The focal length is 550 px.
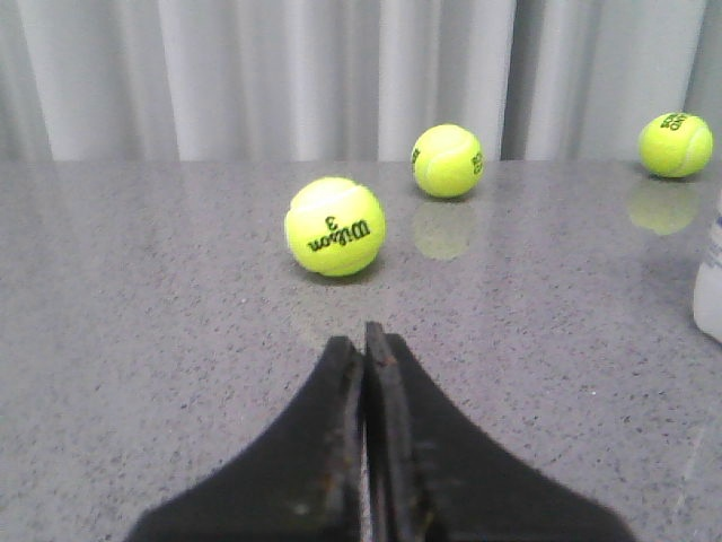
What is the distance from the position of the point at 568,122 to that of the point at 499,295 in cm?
37.2

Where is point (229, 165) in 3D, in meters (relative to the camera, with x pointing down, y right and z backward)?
(-0.093, -0.153, -0.640)

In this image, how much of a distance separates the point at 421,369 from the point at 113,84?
64.2 cm

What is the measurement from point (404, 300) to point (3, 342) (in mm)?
236

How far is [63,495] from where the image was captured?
0.222m

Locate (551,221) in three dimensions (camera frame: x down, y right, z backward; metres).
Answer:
(-0.020, 0.161, -0.472)

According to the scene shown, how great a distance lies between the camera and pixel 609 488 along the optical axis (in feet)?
0.729

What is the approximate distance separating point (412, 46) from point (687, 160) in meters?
0.298

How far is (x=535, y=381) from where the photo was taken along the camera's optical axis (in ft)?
0.928

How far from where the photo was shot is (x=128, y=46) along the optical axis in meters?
0.617

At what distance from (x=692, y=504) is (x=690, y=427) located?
0.154ft

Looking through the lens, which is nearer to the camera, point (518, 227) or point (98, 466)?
point (98, 466)

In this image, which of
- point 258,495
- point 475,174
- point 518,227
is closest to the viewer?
point 258,495

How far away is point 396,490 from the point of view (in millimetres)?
77

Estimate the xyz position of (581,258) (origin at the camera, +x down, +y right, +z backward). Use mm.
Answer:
(9, 162, -409)

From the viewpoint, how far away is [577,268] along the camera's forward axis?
39.5cm

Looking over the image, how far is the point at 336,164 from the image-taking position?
2.097 ft

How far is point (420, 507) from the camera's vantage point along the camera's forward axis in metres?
0.064

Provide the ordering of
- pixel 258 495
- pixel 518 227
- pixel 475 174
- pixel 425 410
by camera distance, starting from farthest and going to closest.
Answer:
pixel 475 174, pixel 518 227, pixel 425 410, pixel 258 495

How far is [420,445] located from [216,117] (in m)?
0.616

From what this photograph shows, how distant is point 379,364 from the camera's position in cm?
10.2

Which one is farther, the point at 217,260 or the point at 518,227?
the point at 518,227

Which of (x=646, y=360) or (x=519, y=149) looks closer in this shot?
(x=646, y=360)
